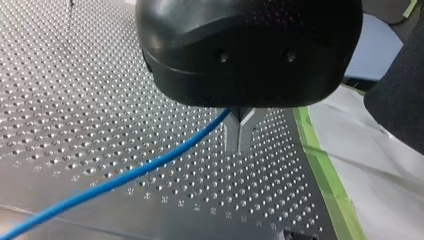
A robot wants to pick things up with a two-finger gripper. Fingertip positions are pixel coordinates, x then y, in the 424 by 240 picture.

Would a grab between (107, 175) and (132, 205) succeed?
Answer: Yes

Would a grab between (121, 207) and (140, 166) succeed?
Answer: Yes

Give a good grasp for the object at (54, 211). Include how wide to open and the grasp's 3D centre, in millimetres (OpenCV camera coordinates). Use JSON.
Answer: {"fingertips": [[116, 172], [130, 207]], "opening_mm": 52, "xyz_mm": [-100, 65, 332]}

